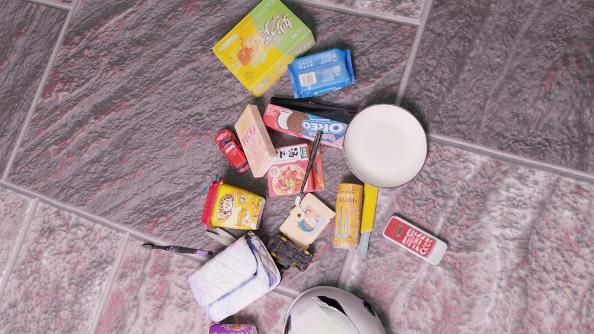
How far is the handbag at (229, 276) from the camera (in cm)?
95.7
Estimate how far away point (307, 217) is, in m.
0.981
